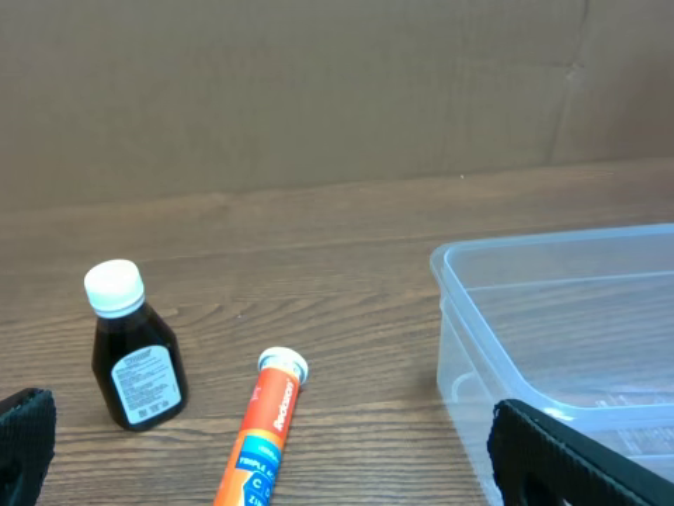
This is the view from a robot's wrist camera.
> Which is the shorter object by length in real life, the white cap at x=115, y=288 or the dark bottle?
The white cap
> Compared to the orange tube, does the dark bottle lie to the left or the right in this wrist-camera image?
Left
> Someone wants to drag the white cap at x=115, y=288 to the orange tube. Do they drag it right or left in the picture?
Right
